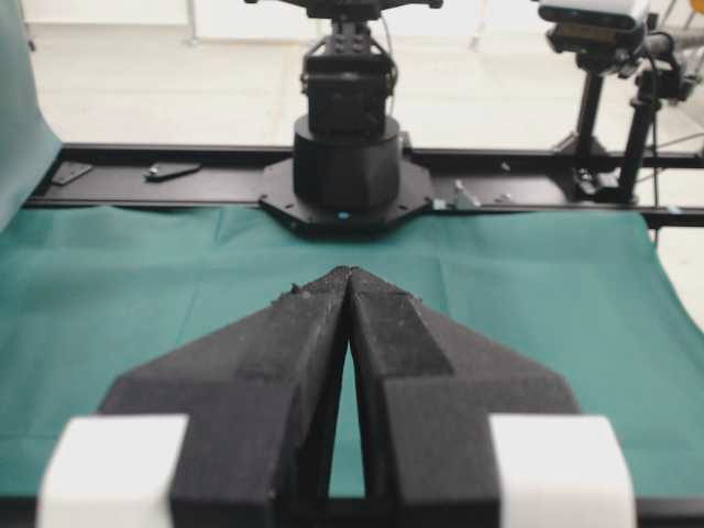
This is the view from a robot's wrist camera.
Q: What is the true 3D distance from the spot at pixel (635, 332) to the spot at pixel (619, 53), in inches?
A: Straight line: 10.7 inches.
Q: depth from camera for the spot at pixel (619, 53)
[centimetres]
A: The camera is 66.0 centimetres from the spot at pixel (619, 53).
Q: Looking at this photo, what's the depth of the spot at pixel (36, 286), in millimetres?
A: Somewhere near 564 millimetres.
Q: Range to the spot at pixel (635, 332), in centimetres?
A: It's roughly 56.8 centimetres from the lens.
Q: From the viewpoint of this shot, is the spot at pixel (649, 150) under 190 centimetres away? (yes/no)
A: Yes.
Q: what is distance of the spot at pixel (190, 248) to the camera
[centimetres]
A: Roughly 62.9 centimetres from the viewpoint.
